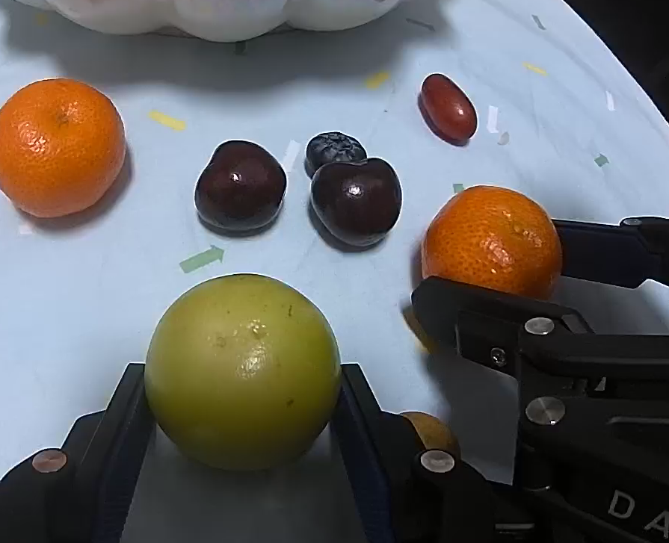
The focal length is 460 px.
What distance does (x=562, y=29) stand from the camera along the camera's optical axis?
241mm

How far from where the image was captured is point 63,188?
11.7 centimetres

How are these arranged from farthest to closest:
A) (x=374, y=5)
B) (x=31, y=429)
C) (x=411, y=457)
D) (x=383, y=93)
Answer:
1. (x=383, y=93)
2. (x=374, y=5)
3. (x=31, y=429)
4. (x=411, y=457)

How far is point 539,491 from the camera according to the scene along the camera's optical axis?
0.220 ft

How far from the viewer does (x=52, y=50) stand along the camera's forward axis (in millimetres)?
168

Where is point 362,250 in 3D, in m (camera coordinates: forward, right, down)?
(0.152, 0.009, -0.007)

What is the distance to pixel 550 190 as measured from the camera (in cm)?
18.1

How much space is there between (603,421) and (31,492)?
0.094 meters

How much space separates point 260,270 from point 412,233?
0.055m

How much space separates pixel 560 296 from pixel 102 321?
0.524ft

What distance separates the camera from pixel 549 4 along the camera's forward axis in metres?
0.252

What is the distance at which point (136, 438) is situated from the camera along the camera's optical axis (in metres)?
0.088

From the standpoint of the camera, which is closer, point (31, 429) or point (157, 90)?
point (31, 429)

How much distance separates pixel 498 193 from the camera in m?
0.135

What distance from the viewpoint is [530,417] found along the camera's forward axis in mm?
70

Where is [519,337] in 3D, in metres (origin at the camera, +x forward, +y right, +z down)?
(0.093, 0.041, 0.014)

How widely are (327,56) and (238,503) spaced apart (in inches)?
7.12

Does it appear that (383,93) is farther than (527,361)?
Yes

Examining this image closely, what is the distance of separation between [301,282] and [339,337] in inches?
0.83

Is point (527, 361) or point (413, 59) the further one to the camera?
point (413, 59)

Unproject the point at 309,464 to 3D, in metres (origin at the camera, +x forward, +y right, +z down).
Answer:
(0.119, -0.005, 0.053)

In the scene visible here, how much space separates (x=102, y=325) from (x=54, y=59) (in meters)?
0.135

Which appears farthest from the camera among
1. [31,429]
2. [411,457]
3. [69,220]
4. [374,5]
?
[374,5]
